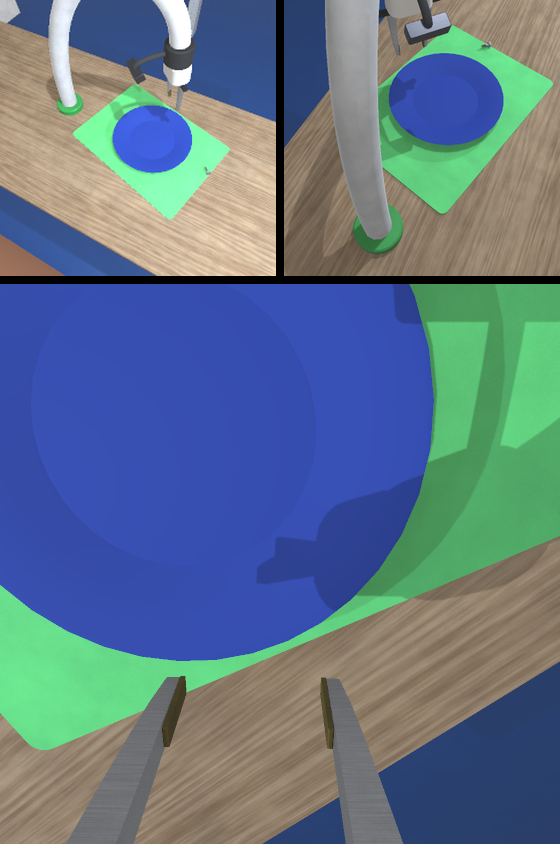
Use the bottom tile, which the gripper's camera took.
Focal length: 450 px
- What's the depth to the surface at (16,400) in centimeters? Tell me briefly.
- About 22.9 cm.
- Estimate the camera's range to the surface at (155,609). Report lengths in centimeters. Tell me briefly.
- It's 26.6 cm away.
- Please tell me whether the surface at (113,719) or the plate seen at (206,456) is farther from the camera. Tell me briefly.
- The surface at (113,719), I'd say.
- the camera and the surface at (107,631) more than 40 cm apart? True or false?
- False
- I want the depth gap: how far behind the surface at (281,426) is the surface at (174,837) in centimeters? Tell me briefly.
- Depth difference is 12.9 cm.
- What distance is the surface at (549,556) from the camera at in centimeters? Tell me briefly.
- The camera is 26.3 cm from the surface at (549,556).
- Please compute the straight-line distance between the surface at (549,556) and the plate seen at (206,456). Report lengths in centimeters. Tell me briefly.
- Just about 20.4 cm.
